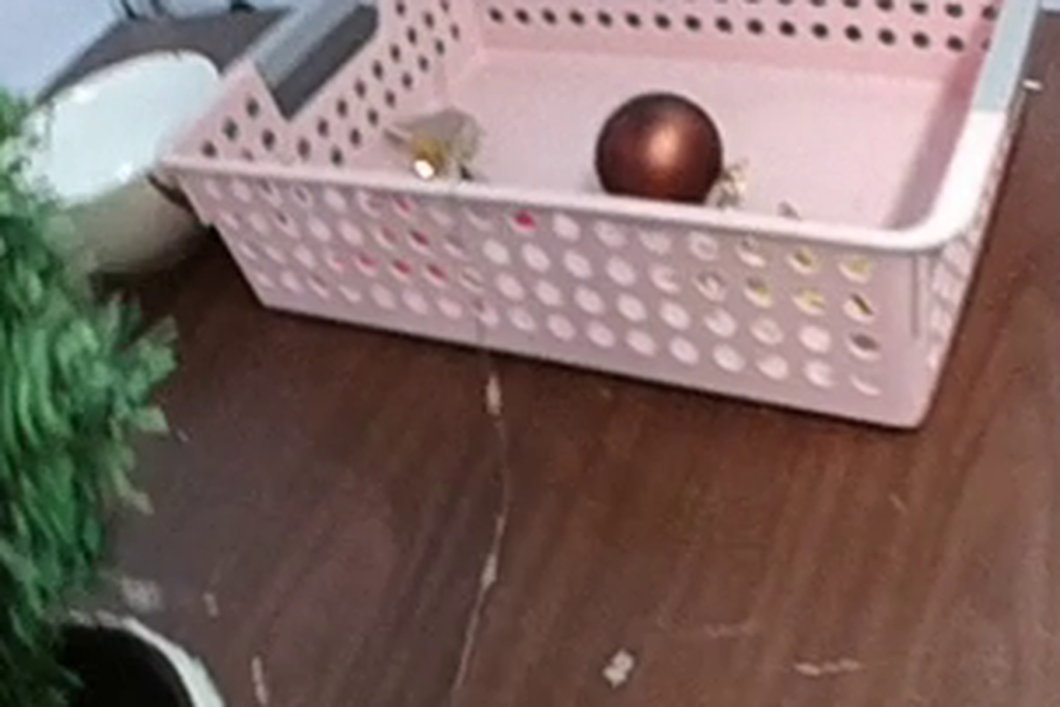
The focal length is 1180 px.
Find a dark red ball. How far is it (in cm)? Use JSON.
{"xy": [659, 148], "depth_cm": 41.7}
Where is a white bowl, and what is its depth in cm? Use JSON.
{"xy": [99, 138], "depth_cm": 53.4}
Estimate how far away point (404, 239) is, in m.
0.387
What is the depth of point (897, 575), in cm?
31.6
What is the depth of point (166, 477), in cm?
41.5
